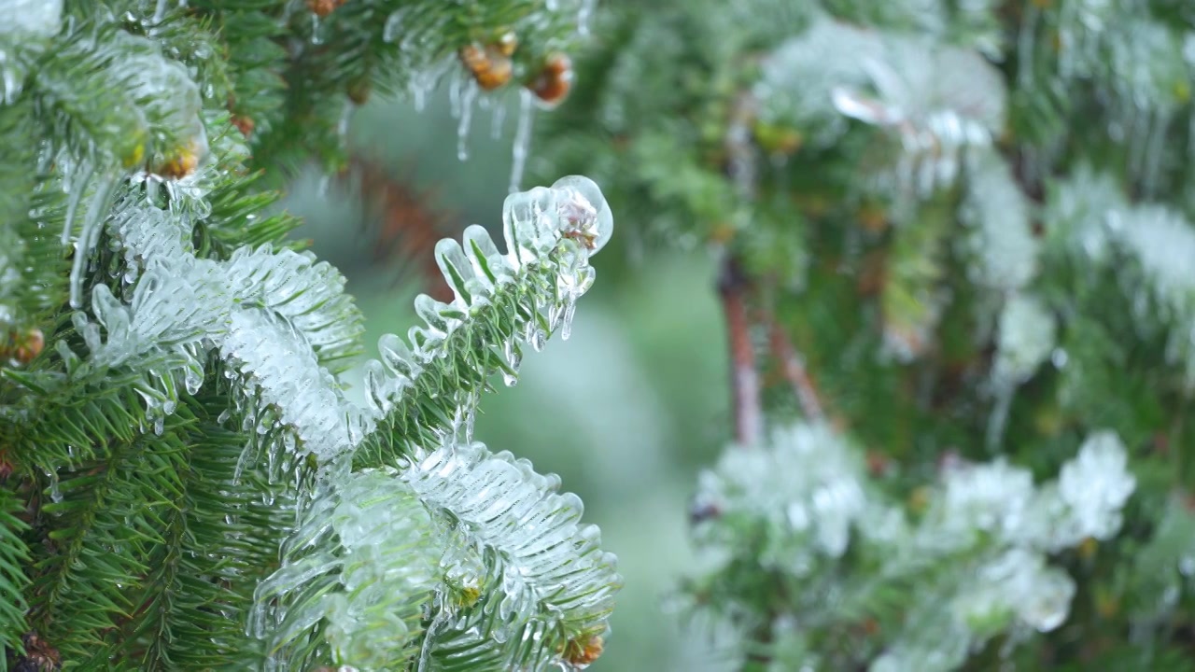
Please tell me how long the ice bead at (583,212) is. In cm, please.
1.6 centimetres.
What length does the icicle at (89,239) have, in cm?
2.7 centimetres.
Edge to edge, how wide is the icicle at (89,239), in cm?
0.4 centimetres.
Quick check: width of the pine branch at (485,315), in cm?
2.9 centimetres.
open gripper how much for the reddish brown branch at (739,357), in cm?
1.0 centimetres.
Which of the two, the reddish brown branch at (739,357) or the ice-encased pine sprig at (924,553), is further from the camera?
The reddish brown branch.
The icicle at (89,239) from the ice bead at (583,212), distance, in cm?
10.2 centimetres.
